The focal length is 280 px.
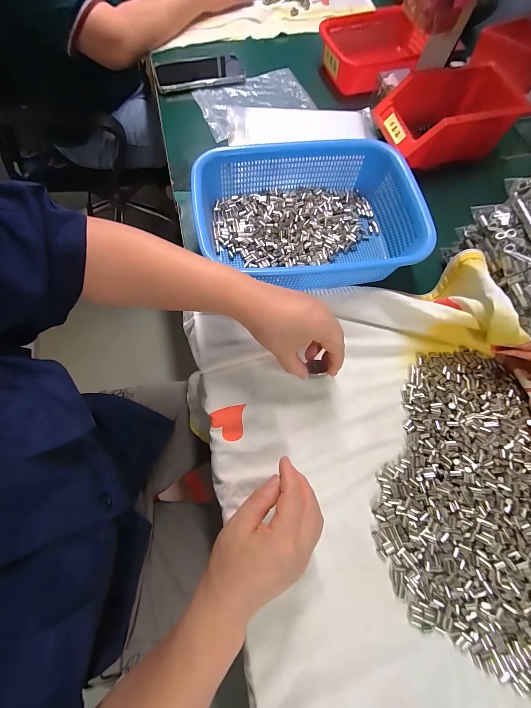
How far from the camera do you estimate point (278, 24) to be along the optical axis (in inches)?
25.49

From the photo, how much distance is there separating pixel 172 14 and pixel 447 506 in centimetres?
95.3

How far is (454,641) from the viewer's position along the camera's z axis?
11.34 inches

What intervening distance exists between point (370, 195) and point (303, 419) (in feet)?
1.192

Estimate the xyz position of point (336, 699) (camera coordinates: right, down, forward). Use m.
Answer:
(0.062, 0.316, 0.259)

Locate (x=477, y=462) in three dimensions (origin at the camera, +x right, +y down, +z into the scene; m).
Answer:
(0.228, 0.121, 0.333)

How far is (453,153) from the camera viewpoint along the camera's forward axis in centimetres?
49.7

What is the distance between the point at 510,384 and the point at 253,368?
0.319m

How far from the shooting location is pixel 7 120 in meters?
0.710

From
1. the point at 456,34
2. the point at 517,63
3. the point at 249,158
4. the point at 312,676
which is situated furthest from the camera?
the point at 517,63

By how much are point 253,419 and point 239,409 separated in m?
0.020

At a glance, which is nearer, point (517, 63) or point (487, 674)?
point (487, 674)

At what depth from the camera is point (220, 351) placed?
0.358 metres

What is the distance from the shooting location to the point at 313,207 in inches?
17.22

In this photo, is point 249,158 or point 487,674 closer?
point 487,674

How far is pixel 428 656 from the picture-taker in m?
0.279

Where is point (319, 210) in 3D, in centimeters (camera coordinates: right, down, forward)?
(7.5, -21.2, 43.9)

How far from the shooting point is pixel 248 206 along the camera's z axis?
1.406 ft

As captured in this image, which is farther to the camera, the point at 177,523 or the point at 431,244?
the point at 177,523

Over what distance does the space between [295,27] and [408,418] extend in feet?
2.827

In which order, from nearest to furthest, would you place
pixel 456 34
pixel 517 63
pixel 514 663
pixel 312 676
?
1. pixel 312 676
2. pixel 514 663
3. pixel 456 34
4. pixel 517 63

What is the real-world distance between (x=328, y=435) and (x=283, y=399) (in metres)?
0.065

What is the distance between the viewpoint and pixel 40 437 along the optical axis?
0.630ft
